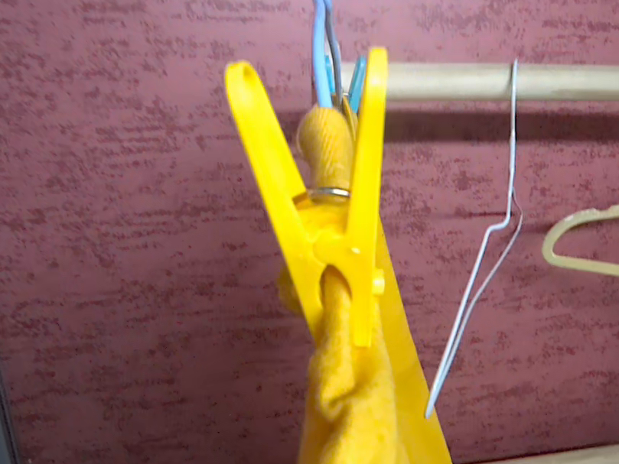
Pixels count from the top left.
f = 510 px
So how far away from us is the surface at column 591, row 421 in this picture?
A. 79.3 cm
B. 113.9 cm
A. 79.3 cm
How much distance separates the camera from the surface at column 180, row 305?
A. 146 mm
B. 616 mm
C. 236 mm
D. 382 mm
B. 616 mm
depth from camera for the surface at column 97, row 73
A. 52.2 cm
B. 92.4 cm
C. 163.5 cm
A. 52.2 cm
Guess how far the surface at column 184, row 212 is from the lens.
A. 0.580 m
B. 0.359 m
A. 0.580 m
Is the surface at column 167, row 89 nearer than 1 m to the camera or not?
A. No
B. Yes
B. Yes
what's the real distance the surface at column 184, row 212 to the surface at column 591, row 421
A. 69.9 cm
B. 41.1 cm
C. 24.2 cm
A. 69.9 cm
